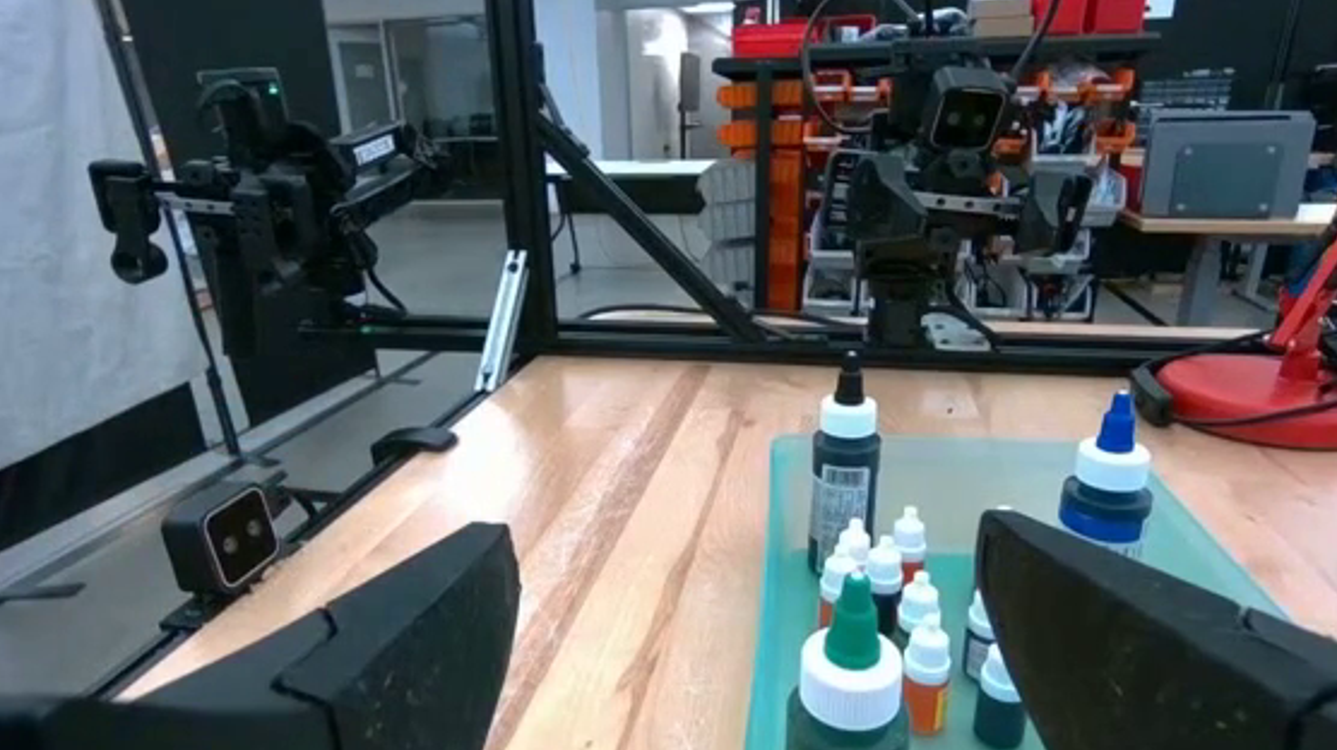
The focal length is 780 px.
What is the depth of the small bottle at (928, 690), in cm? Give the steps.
Physical span ≈ 4.4 cm
Edge pixels: (928, 618), (928, 734)
Apparent span = 734 - 618 = 116 px
Distance = focal length × physical span / apparent span = 780 × 4.4 / 116 = 29.6 cm
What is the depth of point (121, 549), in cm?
218.0
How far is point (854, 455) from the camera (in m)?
0.385
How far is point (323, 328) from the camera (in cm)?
84.1
